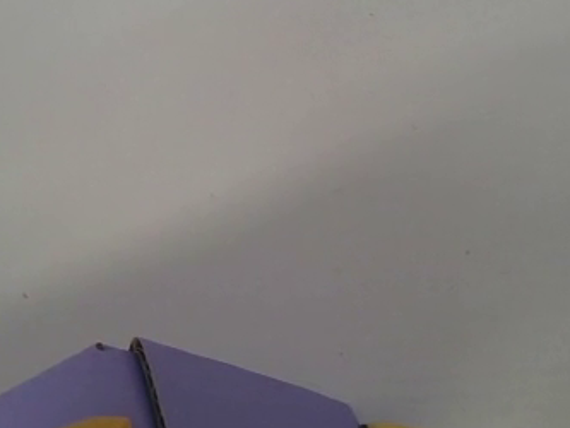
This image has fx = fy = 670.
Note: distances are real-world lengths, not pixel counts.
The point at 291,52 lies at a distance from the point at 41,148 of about 11.3 centimetres.
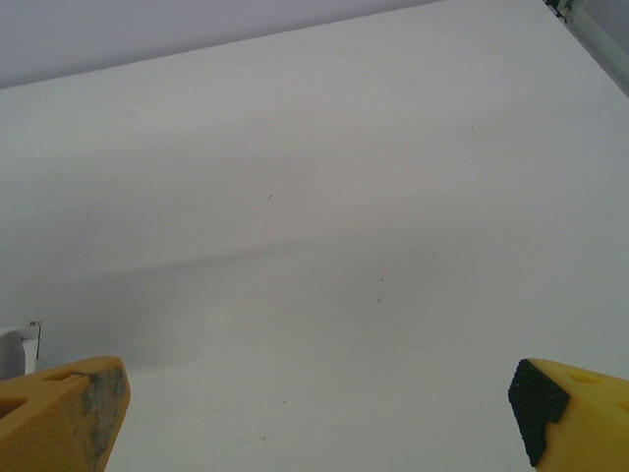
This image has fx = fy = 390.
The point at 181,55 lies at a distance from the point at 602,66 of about 49.2 centimetres.
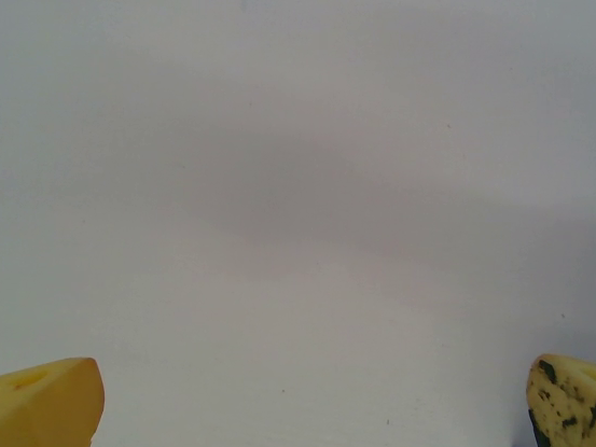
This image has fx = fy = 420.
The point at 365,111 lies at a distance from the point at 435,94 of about 5.9 centimetres.
